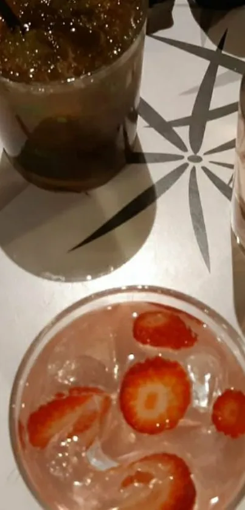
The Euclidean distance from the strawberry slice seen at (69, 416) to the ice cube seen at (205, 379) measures 0.047 metres.
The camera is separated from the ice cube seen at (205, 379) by 0.407 metres.
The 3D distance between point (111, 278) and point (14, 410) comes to 0.058 metres.
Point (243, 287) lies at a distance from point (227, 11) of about 0.120 metres.
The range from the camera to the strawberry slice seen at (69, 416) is 0.398 metres.
